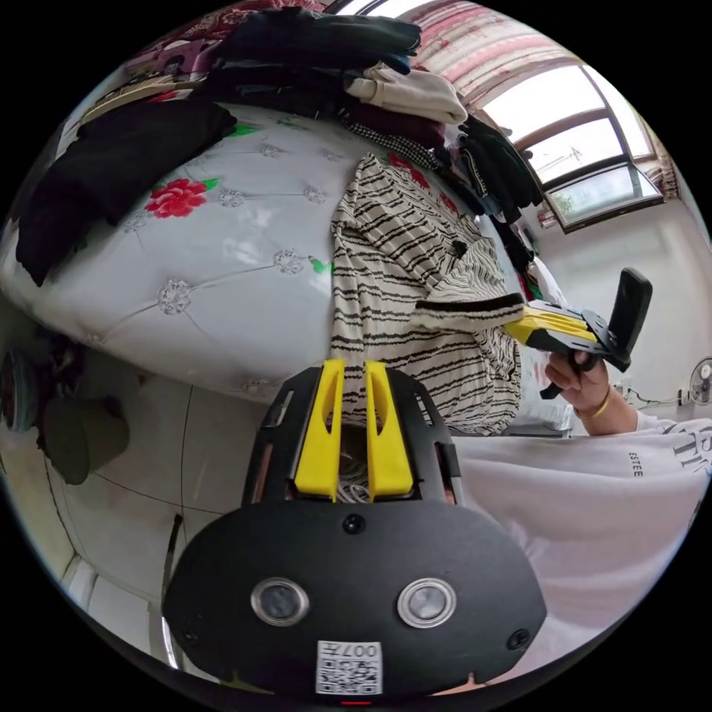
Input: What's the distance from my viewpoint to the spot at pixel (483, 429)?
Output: Roughly 16.2 inches
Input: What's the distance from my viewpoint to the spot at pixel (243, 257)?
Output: Roughly 6.6 inches
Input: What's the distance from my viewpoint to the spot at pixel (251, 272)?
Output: Roughly 6.7 inches
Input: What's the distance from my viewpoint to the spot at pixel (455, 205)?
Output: Roughly 18.6 inches
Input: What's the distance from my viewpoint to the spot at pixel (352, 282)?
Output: Roughly 8.4 inches
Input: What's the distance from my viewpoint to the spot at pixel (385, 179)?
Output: Roughly 10.4 inches
